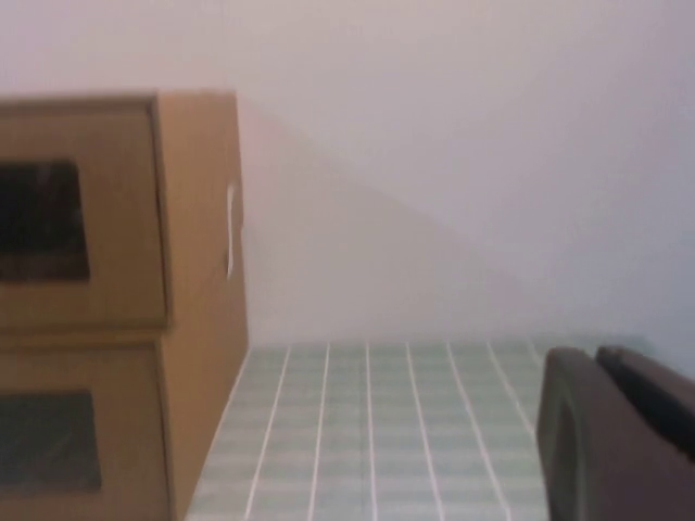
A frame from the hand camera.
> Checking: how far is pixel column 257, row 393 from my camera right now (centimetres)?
Approximately 67.6 centimetres.
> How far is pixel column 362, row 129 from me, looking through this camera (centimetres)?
Approximately 72.0 centimetres.
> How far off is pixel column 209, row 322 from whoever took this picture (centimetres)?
Approximately 57.4 centimetres.
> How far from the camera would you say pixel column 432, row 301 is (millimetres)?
Approximately 773 millimetres.
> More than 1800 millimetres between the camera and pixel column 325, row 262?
Nope.
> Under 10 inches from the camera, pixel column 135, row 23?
Nope.
